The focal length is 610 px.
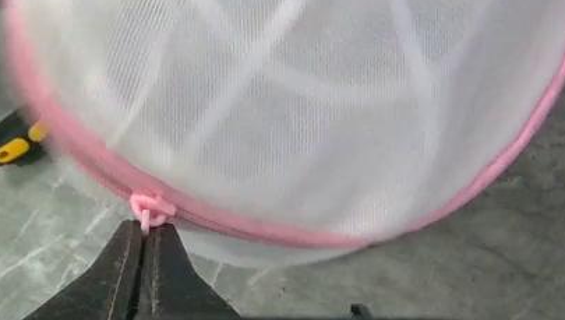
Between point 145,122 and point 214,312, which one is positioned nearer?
point 214,312

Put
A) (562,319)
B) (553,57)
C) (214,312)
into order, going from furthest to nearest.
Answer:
(562,319) → (553,57) → (214,312)

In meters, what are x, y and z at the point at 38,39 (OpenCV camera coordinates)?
(-0.056, -0.027, 0.131)

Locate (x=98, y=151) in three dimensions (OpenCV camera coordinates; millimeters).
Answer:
(-41, -2, 131)

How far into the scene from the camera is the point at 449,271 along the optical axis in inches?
10.07

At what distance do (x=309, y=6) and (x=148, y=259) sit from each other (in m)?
0.067

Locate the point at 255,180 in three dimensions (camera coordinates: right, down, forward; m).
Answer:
(-0.006, 0.005, 0.139)

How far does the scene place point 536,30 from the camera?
0.548 feet

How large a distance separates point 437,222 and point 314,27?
0.476ft

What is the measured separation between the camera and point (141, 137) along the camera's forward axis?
132mm

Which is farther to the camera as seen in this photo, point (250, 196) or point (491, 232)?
point (491, 232)

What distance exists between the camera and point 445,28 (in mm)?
152

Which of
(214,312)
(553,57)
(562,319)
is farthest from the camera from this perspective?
(562,319)

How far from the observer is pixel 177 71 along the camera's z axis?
13.3cm

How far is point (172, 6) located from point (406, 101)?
5.9cm

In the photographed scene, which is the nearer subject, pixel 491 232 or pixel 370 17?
pixel 370 17

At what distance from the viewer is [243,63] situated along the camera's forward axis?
5.35 inches

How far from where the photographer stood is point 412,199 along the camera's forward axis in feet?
0.508

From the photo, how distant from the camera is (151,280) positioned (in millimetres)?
99

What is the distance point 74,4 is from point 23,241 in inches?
9.20

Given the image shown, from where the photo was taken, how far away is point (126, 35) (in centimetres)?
13.1

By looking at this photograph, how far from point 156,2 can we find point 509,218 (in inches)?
6.99
